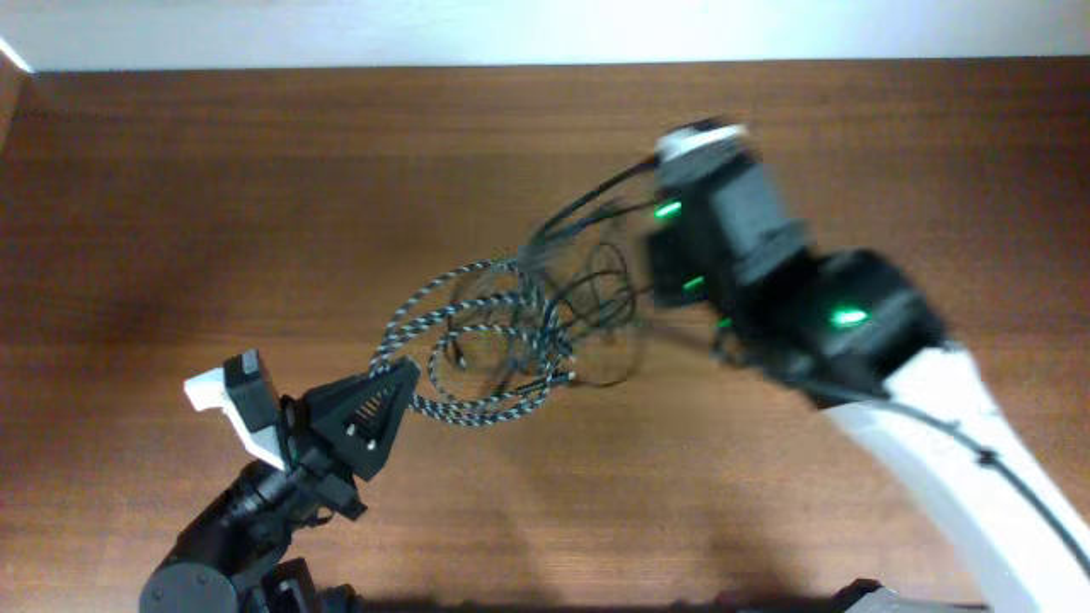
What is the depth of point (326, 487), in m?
0.530
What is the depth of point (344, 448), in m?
0.545
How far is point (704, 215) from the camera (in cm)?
45.0
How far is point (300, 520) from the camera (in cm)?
55.2
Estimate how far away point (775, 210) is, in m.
0.439
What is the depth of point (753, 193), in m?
0.432
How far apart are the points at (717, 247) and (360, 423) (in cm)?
29.6
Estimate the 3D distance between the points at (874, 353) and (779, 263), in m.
0.077
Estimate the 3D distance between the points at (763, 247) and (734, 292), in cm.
3.7
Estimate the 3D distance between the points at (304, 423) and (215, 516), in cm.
9.2
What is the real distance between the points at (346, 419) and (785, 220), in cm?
33.6
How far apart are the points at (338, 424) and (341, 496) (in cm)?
5.0
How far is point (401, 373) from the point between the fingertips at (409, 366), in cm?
0.9
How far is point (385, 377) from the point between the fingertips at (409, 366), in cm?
2.0
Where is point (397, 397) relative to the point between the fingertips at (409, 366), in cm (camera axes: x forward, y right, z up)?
-0.3, -0.8, -2.2
